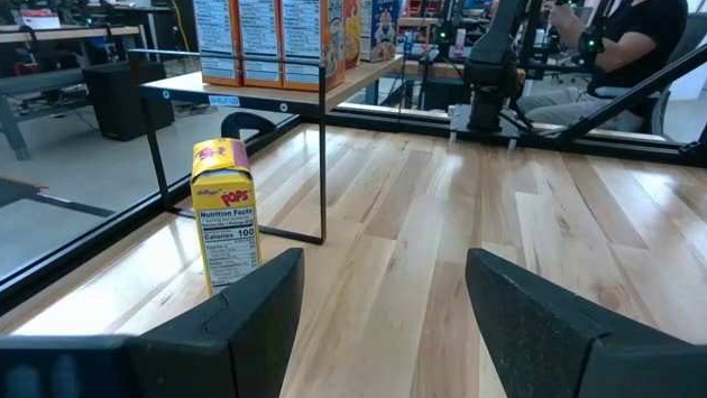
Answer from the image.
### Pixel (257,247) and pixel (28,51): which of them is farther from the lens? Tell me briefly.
Pixel (28,51) is further.

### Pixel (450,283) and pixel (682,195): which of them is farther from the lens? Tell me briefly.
Pixel (682,195) is further.

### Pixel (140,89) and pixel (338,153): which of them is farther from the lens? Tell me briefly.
Pixel (338,153) is further.

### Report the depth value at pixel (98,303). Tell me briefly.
That's 0.305m.

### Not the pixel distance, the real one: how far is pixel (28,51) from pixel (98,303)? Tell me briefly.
I get 3.600m.

